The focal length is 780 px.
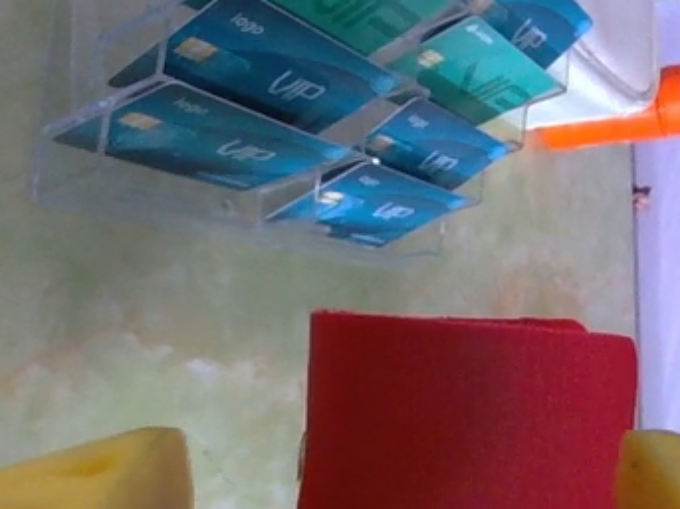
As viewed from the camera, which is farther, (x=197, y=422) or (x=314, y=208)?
(x=314, y=208)

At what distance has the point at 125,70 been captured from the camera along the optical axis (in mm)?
227

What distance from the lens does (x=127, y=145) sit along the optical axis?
0.252 meters

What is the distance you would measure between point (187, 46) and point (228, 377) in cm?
13.4

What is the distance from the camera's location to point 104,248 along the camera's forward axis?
10.28 inches

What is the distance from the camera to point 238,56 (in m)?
0.234

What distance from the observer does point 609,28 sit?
17.13 inches

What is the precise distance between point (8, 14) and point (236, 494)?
0.188m

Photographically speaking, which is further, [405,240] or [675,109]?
[675,109]

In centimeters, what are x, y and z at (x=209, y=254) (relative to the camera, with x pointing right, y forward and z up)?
(-4.9, 29.9, 0.1)

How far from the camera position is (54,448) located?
0.246 meters

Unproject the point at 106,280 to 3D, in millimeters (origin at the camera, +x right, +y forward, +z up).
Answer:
(-76, 262, -8)

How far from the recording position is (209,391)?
29.7 cm

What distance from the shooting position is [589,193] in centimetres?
66.7

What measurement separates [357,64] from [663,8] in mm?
720

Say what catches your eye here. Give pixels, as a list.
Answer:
- clear tiered rack [324, 38]
- card holder [462, 474]

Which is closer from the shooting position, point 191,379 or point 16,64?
point 16,64

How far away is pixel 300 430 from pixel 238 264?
0.258 feet
